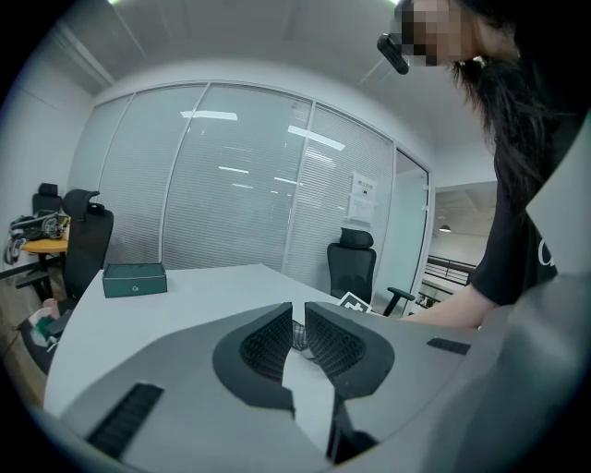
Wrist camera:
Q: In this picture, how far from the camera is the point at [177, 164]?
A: Approx. 33.4 inches
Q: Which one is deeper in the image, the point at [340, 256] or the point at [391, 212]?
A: The point at [391, 212]
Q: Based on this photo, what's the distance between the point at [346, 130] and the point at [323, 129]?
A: Approx. 10.3 inches
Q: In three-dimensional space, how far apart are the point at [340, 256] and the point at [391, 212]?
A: Approx. 33.4 inches
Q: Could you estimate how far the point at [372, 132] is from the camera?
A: Approx. 48.2 inches
